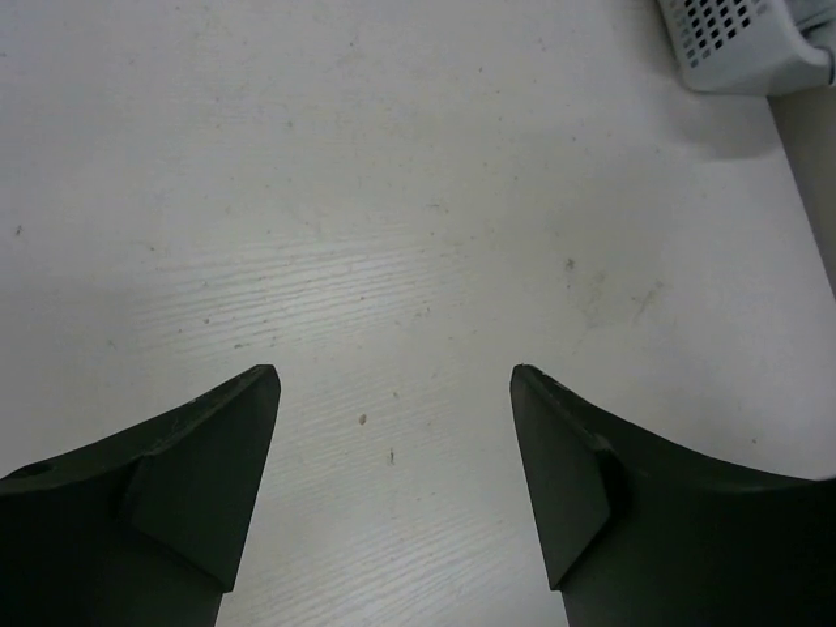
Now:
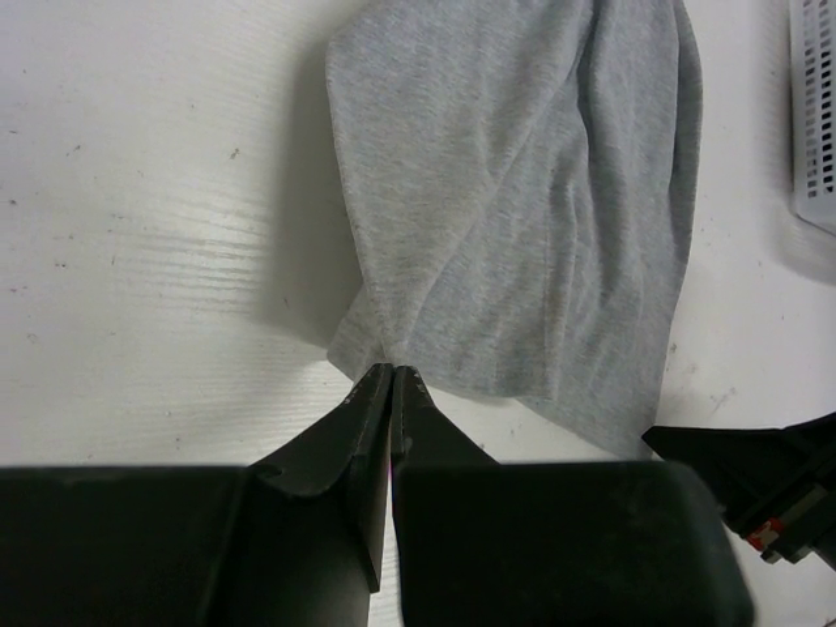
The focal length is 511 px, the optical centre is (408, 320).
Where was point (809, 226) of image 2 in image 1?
[710, 95]
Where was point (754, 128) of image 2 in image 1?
[610, 20]
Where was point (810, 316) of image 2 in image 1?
[739, 184]
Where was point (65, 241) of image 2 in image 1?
out of view
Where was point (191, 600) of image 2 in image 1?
on the gripper
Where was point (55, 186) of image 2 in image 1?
out of view
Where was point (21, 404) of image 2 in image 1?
out of view
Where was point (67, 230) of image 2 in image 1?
out of view
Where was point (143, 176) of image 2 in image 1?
out of view
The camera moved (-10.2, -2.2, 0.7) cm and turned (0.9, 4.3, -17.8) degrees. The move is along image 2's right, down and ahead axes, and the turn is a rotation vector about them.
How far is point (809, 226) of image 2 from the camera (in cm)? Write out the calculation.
Same point in image 1: (710, 95)
Lens distortion: small
Corrected for the turn = (710, 95) rotated by (-0.9, -4.3, 17.8) degrees = (709, 206)
Disparity in x = 709 - 809 = -100 px
Pixels from centre = 709 - 408 = 301 px
Depth = (focal length * move right - pixels from centre * move ahead) / disparity = (511 * (-10.2) - 301 * 0.7) / (-100) = (-5212.2 - 210.7) / (-100) = -5422.9 / (-100) = 54.2 cm
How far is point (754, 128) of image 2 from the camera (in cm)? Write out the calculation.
Same point in image 1: (610, 20)
Lens distortion: small
Corrected for the turn = (610, 20) rotated by (-0.9, -4.3, 17.8) degrees = (643, 107)
Disparity in x = 643 - 754 = -111 px
Pixels from centre = 643 - 408 = 235 px
Depth = (focal length * move right - pixels from centre * move ahead) / disparity = (511 * (-10.2) - 235 * 0.7) / (-111) = (-5212.2 - 164.5) / (-111) = -5376.7 / (-111) = 48.4 cm
